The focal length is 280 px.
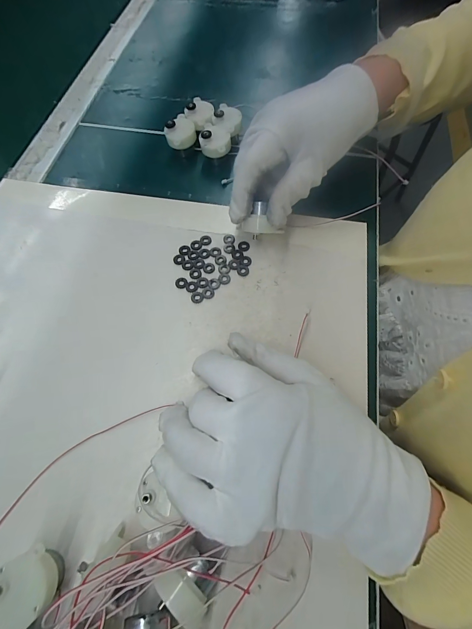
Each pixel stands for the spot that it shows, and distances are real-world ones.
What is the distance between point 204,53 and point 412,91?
1.010 ft

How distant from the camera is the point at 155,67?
0.381 meters

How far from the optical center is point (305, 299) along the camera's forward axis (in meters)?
0.243

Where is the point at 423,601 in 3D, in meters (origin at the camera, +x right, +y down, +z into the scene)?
(0.095, 0.145, 0.144)

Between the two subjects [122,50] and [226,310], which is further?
[122,50]

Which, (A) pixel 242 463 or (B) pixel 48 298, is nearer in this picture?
(A) pixel 242 463

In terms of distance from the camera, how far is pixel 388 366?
10.04 inches

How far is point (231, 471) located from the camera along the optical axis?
0.495 ft

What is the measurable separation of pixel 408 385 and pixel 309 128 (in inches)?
8.23

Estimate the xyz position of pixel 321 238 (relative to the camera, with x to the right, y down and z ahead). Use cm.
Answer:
(8.1, -7.2, 26.9)

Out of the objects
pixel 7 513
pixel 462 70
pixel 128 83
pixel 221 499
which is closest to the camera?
pixel 221 499

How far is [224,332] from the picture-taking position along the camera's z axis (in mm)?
233

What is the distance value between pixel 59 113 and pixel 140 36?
18.3cm

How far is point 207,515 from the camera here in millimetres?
147

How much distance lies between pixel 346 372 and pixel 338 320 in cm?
4.3

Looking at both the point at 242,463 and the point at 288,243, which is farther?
the point at 288,243

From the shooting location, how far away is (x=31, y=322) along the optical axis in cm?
24.7

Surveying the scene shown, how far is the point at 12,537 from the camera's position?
0.594 feet

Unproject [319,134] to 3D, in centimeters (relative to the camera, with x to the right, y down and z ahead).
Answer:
(6.3, -13.6, 21.4)

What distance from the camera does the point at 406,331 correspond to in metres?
0.231

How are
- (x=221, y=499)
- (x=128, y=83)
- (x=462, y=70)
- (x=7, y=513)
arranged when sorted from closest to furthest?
1. (x=221, y=499)
2. (x=7, y=513)
3. (x=462, y=70)
4. (x=128, y=83)

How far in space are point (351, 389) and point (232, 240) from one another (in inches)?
6.49

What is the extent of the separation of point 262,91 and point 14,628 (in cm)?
52.5
